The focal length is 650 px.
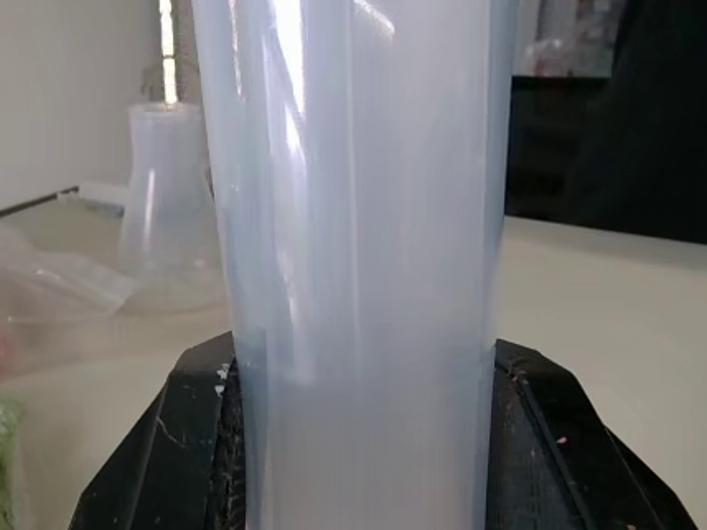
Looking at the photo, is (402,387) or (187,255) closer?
(402,387)

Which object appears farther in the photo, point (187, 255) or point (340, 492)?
point (187, 255)

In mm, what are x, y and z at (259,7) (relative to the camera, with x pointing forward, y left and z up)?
(67, 10, 26)

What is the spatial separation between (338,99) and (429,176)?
1.2cm

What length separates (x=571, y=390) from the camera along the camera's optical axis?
0.076 m

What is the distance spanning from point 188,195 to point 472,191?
1.230ft

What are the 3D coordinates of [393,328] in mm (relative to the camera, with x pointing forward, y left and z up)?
(72, -4, -7)

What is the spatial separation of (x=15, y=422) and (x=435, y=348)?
0.818ft

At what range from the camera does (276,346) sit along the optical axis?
0.244 ft

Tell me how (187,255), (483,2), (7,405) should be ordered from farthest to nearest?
(187,255) > (7,405) > (483,2)

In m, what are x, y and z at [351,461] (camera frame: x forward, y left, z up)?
(0.075, 0.000, -0.023)

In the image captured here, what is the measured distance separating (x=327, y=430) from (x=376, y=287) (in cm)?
1.8

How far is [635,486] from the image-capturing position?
0.065 metres

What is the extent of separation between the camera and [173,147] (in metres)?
0.418

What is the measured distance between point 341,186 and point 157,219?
0.370 meters

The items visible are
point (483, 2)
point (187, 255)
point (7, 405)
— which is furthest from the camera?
point (187, 255)

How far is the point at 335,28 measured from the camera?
6.5 cm

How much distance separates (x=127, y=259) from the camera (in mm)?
425

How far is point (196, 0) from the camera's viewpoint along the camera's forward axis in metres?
0.073

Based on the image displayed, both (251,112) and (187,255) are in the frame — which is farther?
(187,255)

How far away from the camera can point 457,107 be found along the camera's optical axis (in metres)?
0.070

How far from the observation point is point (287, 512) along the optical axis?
0.262 feet
